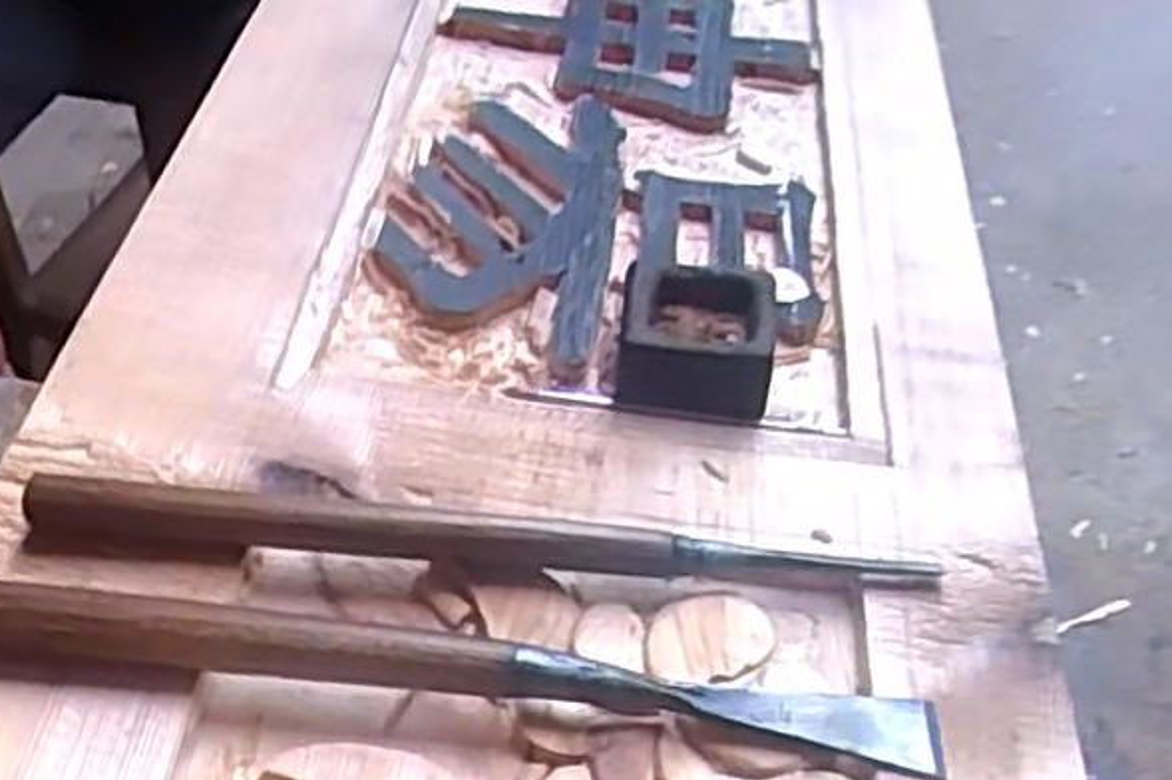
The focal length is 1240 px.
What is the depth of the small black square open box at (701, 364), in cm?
39.1
